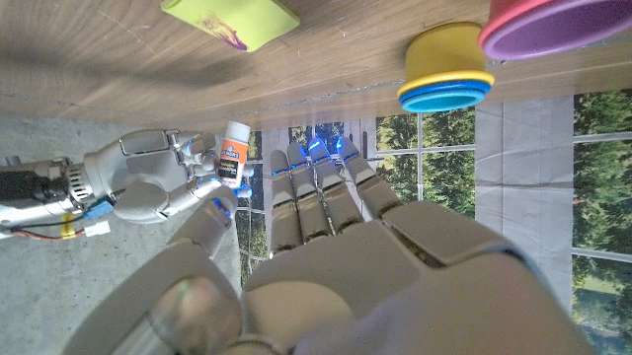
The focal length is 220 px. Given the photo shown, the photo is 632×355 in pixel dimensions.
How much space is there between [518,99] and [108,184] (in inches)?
28.04

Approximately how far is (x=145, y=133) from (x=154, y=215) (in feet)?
0.331

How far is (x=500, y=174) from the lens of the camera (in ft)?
1.615

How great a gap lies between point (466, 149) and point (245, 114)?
1.810ft

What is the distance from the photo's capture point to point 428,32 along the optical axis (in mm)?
212

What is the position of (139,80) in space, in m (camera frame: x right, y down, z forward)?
(-0.260, -0.143, 0.336)

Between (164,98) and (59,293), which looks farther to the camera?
(59,293)

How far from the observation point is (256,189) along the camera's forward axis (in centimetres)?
99.7

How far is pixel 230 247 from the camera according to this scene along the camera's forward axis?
1126 millimetres

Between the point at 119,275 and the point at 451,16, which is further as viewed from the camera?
the point at 119,275

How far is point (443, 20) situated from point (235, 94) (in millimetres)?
335

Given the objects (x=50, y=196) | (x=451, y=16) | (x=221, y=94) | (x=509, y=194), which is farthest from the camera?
(x=509, y=194)

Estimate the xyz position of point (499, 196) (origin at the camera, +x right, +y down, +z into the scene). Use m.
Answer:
(0.421, 0.029, 0.495)

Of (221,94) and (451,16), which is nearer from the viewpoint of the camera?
(451,16)

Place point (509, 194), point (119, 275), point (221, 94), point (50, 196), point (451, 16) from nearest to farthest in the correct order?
point (451, 16) < point (50, 196) < point (221, 94) < point (509, 194) < point (119, 275)

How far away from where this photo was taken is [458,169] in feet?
1.760

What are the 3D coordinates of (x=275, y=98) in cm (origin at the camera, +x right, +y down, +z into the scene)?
(-7.1, -15.4, 43.7)

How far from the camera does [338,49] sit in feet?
0.820

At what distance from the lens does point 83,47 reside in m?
0.238

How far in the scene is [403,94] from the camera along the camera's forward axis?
0.768 ft

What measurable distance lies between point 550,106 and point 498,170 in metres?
0.140

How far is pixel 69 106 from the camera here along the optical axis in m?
0.483

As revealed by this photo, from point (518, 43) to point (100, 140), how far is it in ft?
3.141
